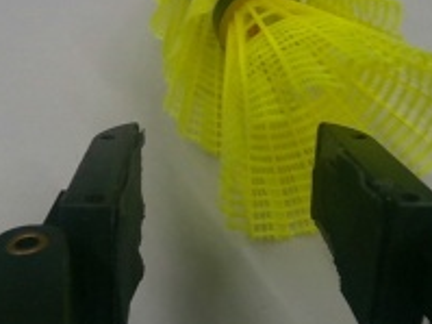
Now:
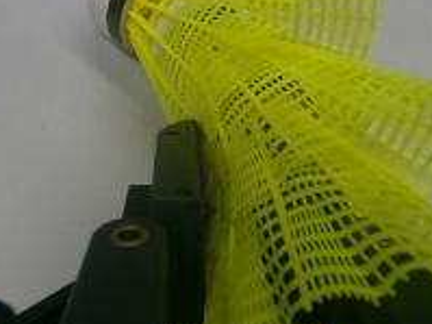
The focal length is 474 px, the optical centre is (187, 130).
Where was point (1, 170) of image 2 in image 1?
out of view
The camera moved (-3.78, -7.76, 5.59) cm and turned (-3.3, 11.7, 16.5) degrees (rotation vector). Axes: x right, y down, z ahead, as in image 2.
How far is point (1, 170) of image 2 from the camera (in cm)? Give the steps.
Match in image 1: out of view, so can't triangulate
Depth ≈ 12.7 cm
